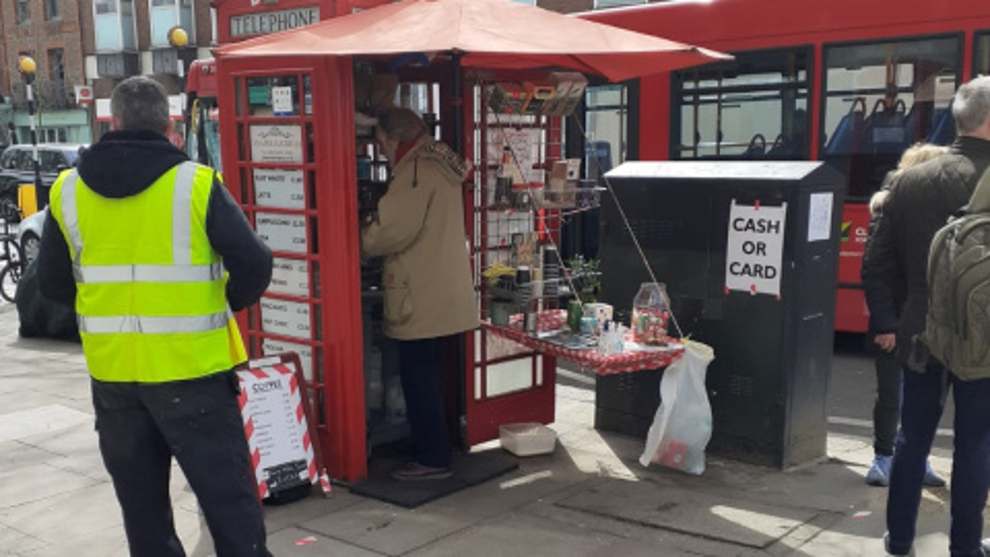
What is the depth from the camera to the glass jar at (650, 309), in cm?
499.2
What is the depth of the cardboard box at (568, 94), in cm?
546.1
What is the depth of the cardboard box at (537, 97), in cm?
530.9
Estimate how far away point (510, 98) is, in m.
5.207
